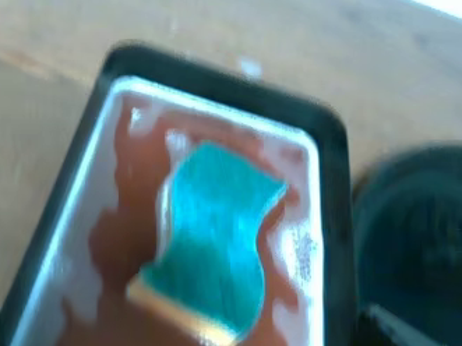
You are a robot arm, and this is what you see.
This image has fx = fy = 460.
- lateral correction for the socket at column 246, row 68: socket not found
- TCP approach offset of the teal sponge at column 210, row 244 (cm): 15
